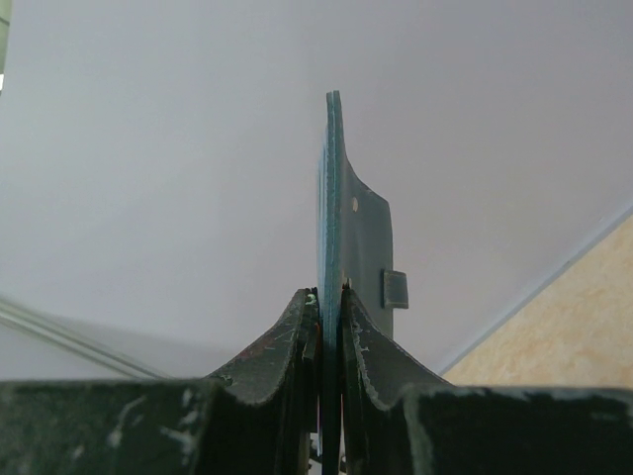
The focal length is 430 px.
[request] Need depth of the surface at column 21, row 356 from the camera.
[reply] around 935 mm
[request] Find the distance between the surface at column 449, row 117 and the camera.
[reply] around 603 mm
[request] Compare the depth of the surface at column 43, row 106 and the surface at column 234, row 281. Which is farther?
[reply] the surface at column 234, row 281
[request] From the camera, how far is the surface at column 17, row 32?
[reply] around 624 mm
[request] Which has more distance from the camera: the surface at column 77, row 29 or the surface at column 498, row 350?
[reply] the surface at column 498, row 350
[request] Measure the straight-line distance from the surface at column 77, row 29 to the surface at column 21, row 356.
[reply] around 699 mm
